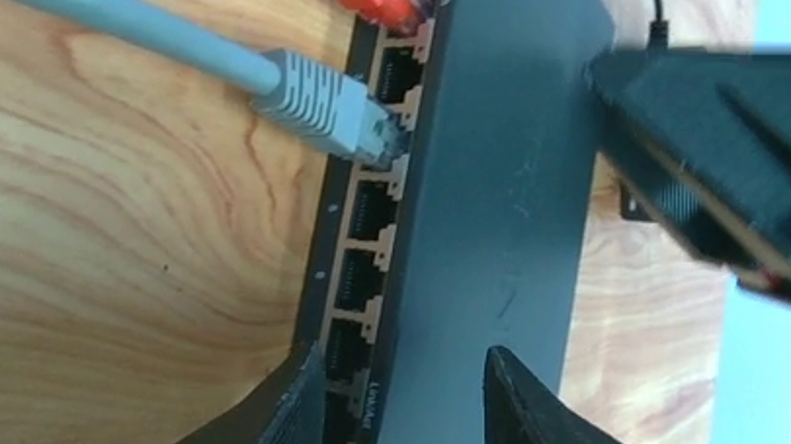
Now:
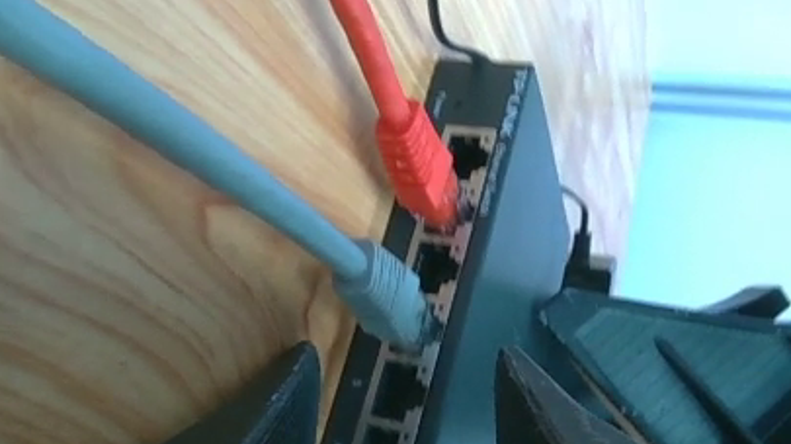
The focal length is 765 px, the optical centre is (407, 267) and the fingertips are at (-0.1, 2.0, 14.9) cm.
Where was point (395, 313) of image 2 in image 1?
[335, 127]
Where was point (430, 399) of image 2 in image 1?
[403, 213]
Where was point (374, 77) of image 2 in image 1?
out of view
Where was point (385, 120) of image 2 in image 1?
out of view
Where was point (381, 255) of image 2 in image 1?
[301, 65]
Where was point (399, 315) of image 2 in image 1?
[342, 129]
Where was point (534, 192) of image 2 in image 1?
out of view
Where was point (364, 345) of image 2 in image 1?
[337, 170]
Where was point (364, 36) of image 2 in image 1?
out of view
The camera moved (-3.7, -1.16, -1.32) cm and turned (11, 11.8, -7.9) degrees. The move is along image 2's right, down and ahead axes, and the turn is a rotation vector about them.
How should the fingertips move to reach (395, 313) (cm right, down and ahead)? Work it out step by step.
In image 1: (335, 127)
Lens distortion: small
Without the rotation = (335, 127) rotated by (-11, -11.8, 7.9) degrees = (184, 253)
Disparity in x = 184 - 395 = -211 px
Pixels from centre = 184 - 407 = -223 px
Depth = (focal length * move right - pixels from centre * move ahead) / disparity = (765 * (-3.7) - (-223) * (-1.32)) / (-211) = (-2830.5 - 294.36) / (-211) = -3124.86 / (-211) = 14.8 cm
Right of the camera = (x - centre x) * depth / focal length = (395 - 407) * 14.8 / 765 = -0.2 cm
Down from the camera = (y - centre y) * depth / focal length = (313 - 267) * 14.8 / 765 = 0.9 cm
Offset = (right, down, depth) - fingertips = (-0.2, 0.9, 14.8) - (-0.1, 2.0, 14.9) = (-0.1, -1.1, -0.1) cm
If I closed now, would that point be between the fingertips? maybe
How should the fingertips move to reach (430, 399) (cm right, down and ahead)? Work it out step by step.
In image 1: (403, 213)
Lens distortion: small
Without the rotation = (403, 213) rotated by (-11, -11.8, 7.9) degrees = (240, 350)
Disparity in x = 240 - 430 = -190 px
Pixels from centre = 240 - 407 = -167 px
Depth = (focal length * move right - pixels from centre * move ahead) / disparity = (765 * (-3.7) - (-167) * (-1.32)) / (-190) = (-2830.5 - 220.44) / (-190) = -3050.94 / (-190) = 16.1 cm
Right of the camera = (x - centre x) * depth / focal length = (430 - 407) * 16.1 / 765 = 0.5 cm
Down from the camera = (y - centre y) * depth / focal length = (399 - 267) * 16.1 / 765 = 2.8 cm
Offset = (right, down, depth) - fingertips = (0.5, 2.8, 16.1) - (-0.1, 2.0, 14.9) = (0.6, 0.8, 1.2) cm
If I closed now, would that point be between the fingertips? maybe
